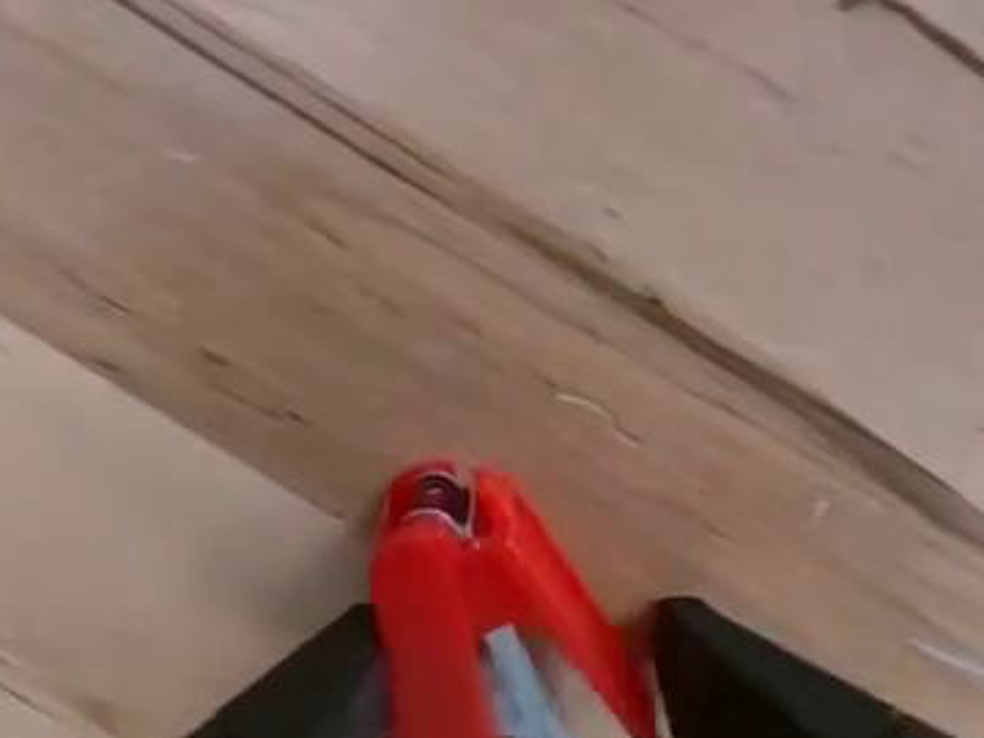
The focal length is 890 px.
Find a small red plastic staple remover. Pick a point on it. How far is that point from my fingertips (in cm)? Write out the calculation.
Where the fingertips would meet: pixel (538, 632), depth ≈ 10.9 cm
Small red plastic staple remover: pixel (475, 588), depth ≈ 8.7 cm
Ahead = object depth - fingertip depth = 8.7 - 10.9 = -2.2 cm
Right of the fingertips ≈ -0.8 cm
Down from the fingertips ≈ -0.8 cm
Straight-line distance = √(ahead² + right² + down²) = √((-2.2)² + (-0.8)² + (-0.8)²) = 2.5 cm
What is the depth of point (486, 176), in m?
0.08
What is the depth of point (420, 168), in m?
0.08
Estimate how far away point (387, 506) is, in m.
0.09
